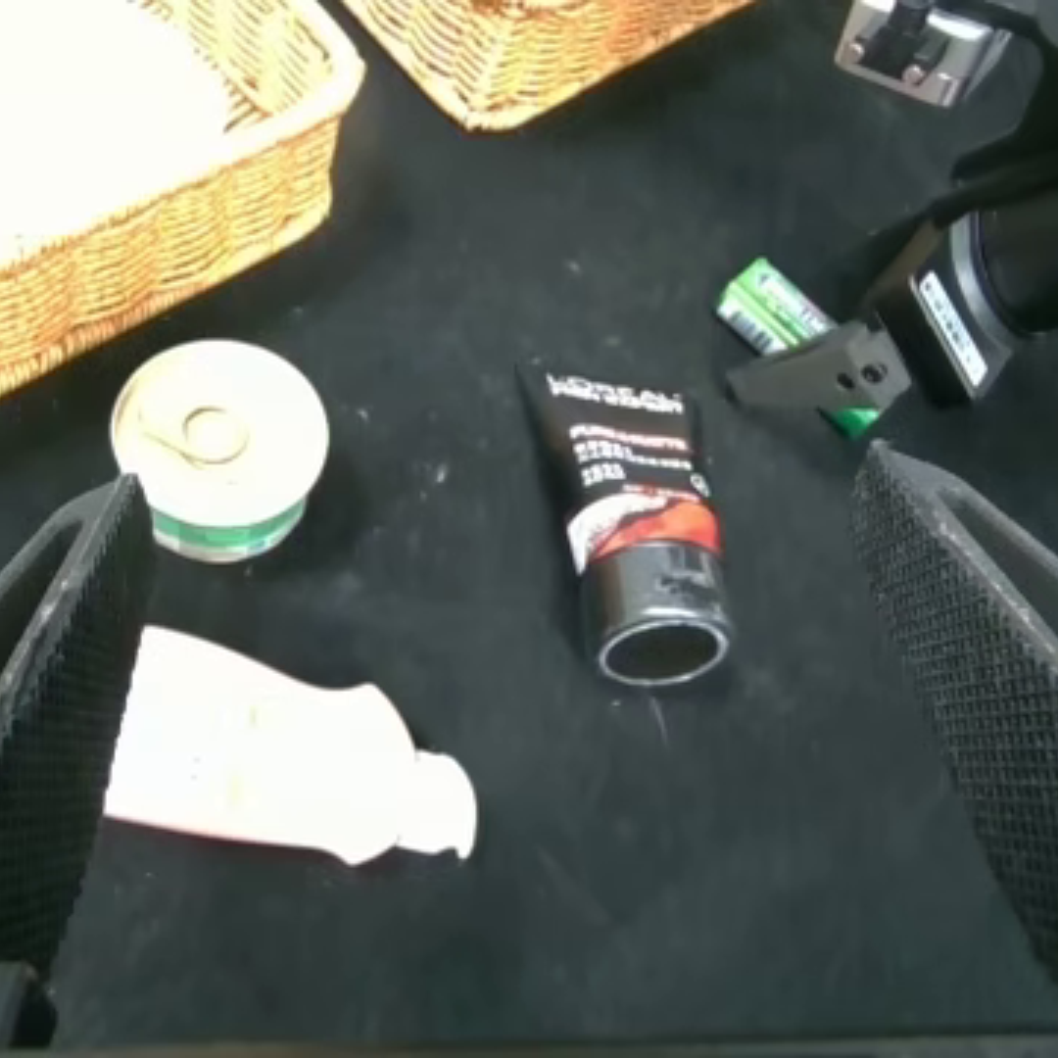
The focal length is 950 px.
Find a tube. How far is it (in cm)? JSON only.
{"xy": [615, 430], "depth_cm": 34.2}
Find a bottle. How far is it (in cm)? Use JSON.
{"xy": [271, 762], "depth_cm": 26.2}
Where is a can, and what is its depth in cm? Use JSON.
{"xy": [218, 415], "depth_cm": 29.6}
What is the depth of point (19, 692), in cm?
8.4
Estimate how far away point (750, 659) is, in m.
0.341
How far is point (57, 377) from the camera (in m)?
0.330
